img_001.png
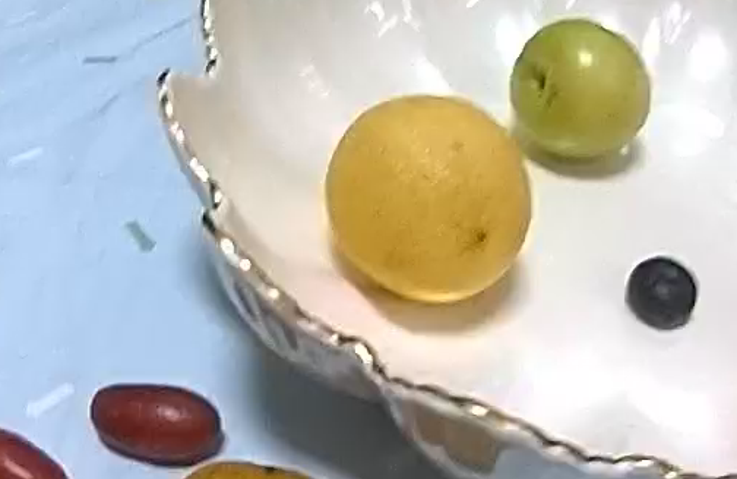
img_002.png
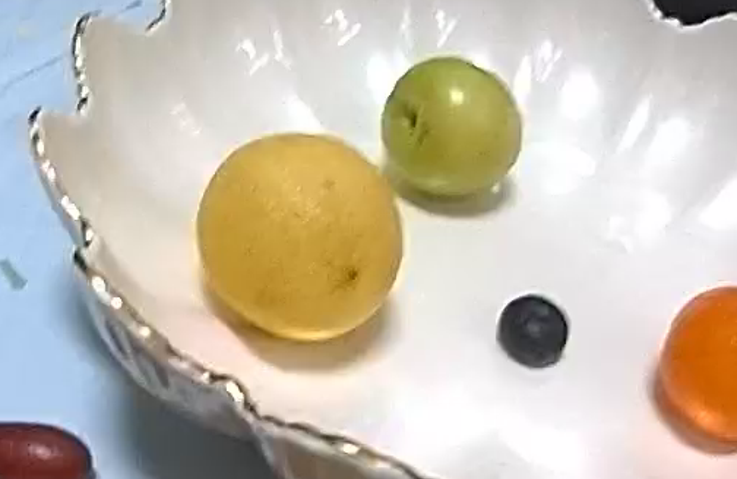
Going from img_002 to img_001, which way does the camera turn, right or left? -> left
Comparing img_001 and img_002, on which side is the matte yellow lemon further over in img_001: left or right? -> right
